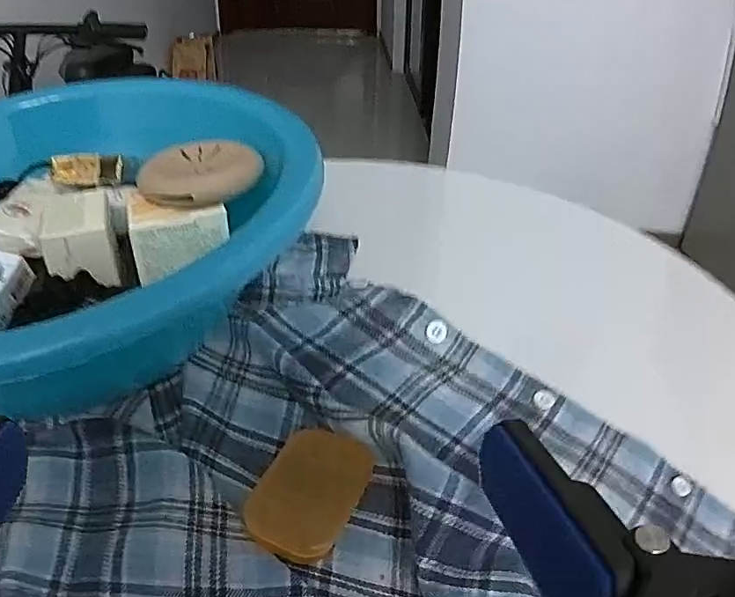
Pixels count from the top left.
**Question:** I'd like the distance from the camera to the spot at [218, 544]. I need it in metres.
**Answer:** 0.207 m or so.

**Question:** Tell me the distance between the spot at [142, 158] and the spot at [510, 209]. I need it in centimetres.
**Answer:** I get 31.7 cm.

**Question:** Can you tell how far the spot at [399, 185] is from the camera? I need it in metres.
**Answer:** It's about 0.478 m away.

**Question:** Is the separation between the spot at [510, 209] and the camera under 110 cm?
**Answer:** Yep.

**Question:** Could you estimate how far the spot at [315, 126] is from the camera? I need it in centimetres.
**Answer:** 239.6 cm.

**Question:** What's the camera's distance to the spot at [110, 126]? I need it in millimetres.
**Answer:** The spot at [110, 126] sits about 398 mm away.

